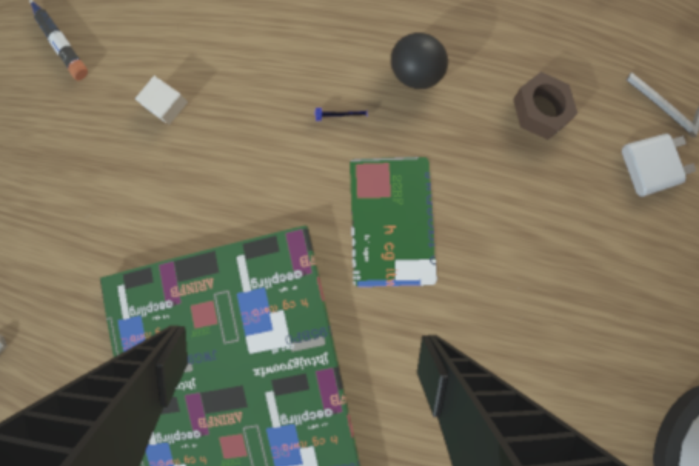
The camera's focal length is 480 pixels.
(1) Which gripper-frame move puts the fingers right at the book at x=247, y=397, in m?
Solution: Left: 0.038 m, down: 0.097 m and forward: 0.121 m
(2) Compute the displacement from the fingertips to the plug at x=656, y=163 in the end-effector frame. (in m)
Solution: Right: 0.250 m, up: 0.064 m and forward: 0.146 m
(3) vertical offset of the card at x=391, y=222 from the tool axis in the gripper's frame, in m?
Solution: Up: 0.010 m
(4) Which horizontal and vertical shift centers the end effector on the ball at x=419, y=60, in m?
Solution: Right: 0.071 m and up: 0.116 m
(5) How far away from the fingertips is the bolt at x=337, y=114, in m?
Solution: About 0.208 m
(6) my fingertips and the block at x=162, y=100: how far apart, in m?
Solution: About 0.246 m
